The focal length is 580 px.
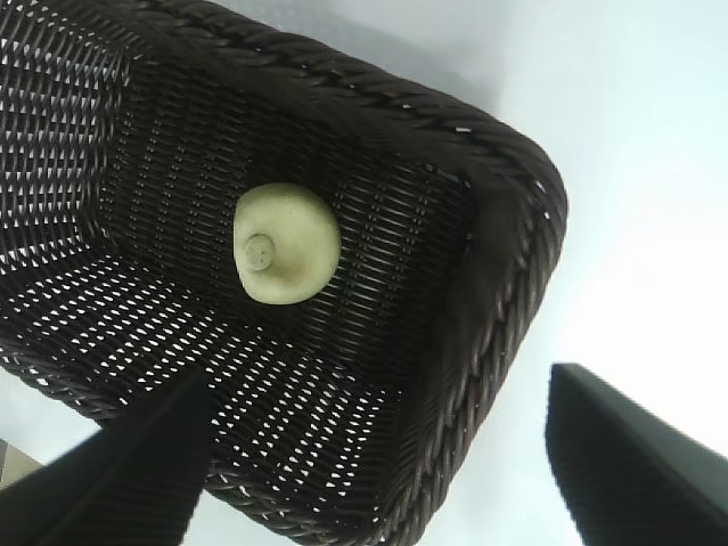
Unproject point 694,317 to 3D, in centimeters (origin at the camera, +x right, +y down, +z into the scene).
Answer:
(15.4, 2.1, 27.4)

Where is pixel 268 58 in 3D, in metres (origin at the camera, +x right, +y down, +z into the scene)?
(-0.034, -0.077, 0.210)

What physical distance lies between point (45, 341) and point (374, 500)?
0.18m

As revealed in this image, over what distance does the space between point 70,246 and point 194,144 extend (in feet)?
0.32

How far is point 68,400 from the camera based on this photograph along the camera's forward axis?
280mm

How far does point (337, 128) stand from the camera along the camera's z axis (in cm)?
29.5

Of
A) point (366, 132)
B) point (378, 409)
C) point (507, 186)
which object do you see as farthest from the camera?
point (378, 409)

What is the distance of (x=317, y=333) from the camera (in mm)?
326

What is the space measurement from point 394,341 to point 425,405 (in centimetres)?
6.8

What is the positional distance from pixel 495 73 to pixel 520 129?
0.03m

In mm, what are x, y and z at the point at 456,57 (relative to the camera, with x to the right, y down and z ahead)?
(46, -107, 289)

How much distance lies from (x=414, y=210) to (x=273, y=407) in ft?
0.41

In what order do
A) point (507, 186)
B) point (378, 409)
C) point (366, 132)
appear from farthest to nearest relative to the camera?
point (378, 409)
point (366, 132)
point (507, 186)

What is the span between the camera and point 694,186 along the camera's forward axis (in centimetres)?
26.8

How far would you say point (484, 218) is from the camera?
0.28 m

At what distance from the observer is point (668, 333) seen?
0.28 metres

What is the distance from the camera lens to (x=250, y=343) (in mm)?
329

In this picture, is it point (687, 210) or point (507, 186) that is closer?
point (507, 186)

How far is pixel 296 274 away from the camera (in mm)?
287

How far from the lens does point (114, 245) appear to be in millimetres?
357

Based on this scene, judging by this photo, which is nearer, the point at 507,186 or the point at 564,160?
the point at 507,186

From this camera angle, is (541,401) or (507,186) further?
(541,401)

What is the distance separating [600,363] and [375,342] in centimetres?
11.4
